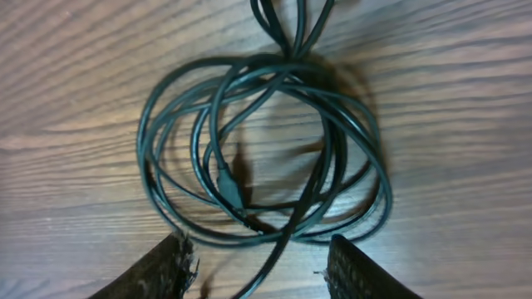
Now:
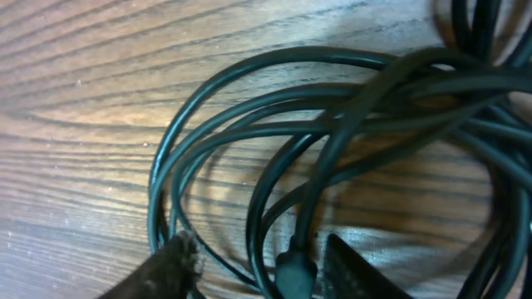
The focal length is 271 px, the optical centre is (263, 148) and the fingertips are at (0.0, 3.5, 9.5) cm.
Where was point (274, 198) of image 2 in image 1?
[204, 148]
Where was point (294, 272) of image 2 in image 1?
[225, 183]
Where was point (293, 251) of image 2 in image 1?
[219, 171]
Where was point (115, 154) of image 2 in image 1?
[110, 144]
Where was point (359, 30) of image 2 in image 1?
[231, 42]
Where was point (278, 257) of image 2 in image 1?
[217, 179]
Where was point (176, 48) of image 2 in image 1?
[132, 69]
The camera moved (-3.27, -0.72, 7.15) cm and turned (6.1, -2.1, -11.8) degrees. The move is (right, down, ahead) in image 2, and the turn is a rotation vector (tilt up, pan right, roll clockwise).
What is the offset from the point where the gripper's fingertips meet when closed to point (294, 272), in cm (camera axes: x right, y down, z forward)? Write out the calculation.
Same point in image 1: (225, 183)
Lens distortion: small
Corrected for the turn = (225, 183) rotated by (-6.1, 2.1, 11.8) degrees = (225, 205)
Shift in x = 225 - 294 = -69 px
Pixels from centre = 225 - 263 = -38 px
Depth = (focal length × move right - pixels from centre × move ahead) / shift = (271 × (-3.27) - (-38) × 7.15) / (-69) = (-886.17 - (-271.7)) / (-69) = -614.47 / (-69) = 8.9 cm
Right of the camera = (x - centre x) × depth / focal length = (294 - 263) × 8.9 / 271 = 1.0 cm
Down from the camera = (y - centre y) × depth / focal length = (272 - 148) × 8.9 / 271 = 4.1 cm
From the fingertips = (right, down, depth) - fingertips = (1.0, 4.1, 8.9) - (0.0, 3.5, 9.5) = (1.0, 0.6, -0.6) cm
Between the fingers? yes
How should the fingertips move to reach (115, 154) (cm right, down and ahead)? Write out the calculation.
Same point in image 1: (110, 144)
Lens distortion: small
Corrected for the turn = (110, 144) rotated by (-6.1, 2.1, 11.8) degrees = (124, 143)
Shift in y = 143 - 154 = -11 px
Pixels from centre = 143 - 148 = -5 px
Depth = (focal length × move down - pixels from centre × move ahead) / shift = (271 × (-0.72) - (-5) × 7.15) / (-11) = (-195.12 - (-35.75)) / (-11) = -159.37 / (-11) = 14.5 cm
Right of the camera = (x - centre x) × depth / focal length = (115 - 263) × 14.5 / 271 = -7.9 cm
Down from the camera = (y - centre y) × depth / focal length = (154 - 148) × 14.5 / 271 = 0.3 cm
From the fingertips = (right, down, depth) - fingertips = (-7.9, 0.3, 14.5) - (0.0, 3.5, 9.5) = (-7.9, -3.2, 5.0) cm
Between the fingers? no
